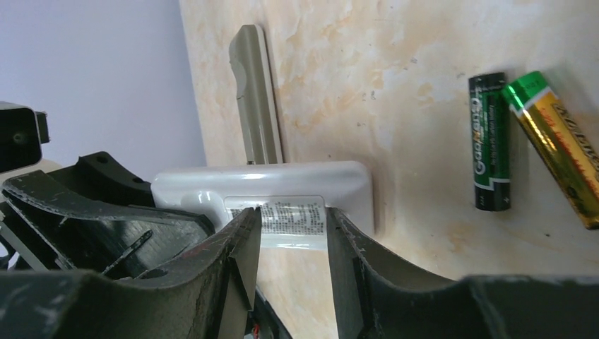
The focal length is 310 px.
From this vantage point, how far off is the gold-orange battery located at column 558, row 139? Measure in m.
0.077 m
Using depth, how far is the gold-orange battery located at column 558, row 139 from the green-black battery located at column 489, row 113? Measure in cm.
1.9 cm
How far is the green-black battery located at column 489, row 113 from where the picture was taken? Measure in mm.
91 mm
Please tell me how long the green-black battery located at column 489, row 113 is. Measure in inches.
1.7 in
